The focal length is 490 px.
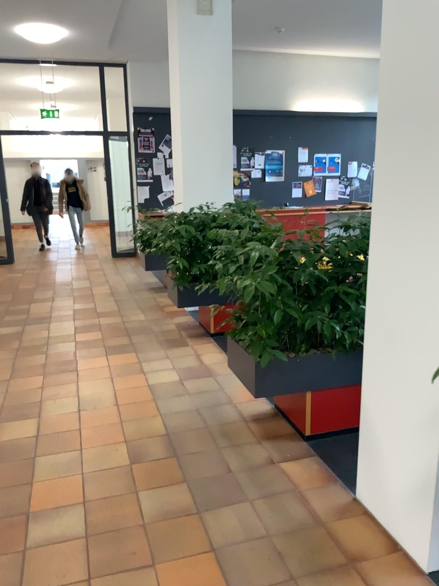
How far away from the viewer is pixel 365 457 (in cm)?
221

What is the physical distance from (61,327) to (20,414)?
5.81ft

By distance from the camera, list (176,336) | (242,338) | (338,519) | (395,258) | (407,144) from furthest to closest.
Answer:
(176,336) → (242,338) → (338,519) → (395,258) → (407,144)

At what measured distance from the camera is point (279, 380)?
8.84 ft

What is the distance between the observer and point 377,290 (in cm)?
201

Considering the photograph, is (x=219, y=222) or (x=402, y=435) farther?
(x=219, y=222)

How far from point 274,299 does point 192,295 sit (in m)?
2.24

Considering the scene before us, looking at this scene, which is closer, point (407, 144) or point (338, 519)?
point (407, 144)

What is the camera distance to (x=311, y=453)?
271 cm

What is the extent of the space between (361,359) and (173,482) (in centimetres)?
112

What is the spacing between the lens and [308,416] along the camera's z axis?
2.89 m

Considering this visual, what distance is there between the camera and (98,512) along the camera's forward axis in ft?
7.38

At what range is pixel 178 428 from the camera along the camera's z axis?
3.00m

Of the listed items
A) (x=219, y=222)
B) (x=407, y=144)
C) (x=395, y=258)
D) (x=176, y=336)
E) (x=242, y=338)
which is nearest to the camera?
(x=407, y=144)

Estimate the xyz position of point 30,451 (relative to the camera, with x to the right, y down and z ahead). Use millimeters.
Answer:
(-1072, 933, 2770)

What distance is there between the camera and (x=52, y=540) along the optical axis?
2084 millimetres

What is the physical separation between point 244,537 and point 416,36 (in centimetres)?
206

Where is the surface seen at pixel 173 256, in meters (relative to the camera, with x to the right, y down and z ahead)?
(-0.42, -0.29, 4.62)

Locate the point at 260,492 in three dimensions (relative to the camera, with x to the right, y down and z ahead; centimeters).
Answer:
(20, 100, 237)

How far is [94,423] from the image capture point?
120 inches

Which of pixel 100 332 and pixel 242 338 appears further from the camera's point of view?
pixel 100 332

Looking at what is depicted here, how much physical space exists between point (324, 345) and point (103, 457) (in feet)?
4.57

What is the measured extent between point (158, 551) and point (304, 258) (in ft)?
5.24
